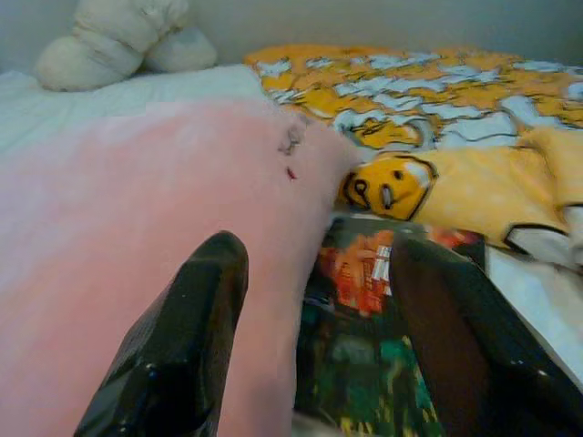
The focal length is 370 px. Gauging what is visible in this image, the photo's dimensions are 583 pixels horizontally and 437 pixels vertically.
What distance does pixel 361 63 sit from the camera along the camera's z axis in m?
1.034

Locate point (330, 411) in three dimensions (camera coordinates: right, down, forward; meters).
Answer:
(0.022, 0.116, 0.219)

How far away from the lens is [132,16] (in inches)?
37.11

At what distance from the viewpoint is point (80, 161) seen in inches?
8.46

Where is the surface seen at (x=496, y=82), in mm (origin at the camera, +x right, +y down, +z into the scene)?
(462, -308, 832)

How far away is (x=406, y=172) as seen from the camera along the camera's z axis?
1.296 ft

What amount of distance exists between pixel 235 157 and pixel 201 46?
1.007 metres

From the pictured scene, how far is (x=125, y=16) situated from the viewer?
0.937m

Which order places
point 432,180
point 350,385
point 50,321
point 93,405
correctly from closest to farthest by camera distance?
point 93,405, point 50,321, point 350,385, point 432,180

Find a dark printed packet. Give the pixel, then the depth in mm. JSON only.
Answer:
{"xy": [364, 320], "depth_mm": 270}

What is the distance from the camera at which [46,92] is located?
90.7 cm

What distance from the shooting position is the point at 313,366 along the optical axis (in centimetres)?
24.4

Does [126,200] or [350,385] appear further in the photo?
[350,385]

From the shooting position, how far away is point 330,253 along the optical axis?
1.095 ft

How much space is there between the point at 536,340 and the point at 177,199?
0.540ft

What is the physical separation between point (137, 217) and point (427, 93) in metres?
0.746

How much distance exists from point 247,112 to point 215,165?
0.076m
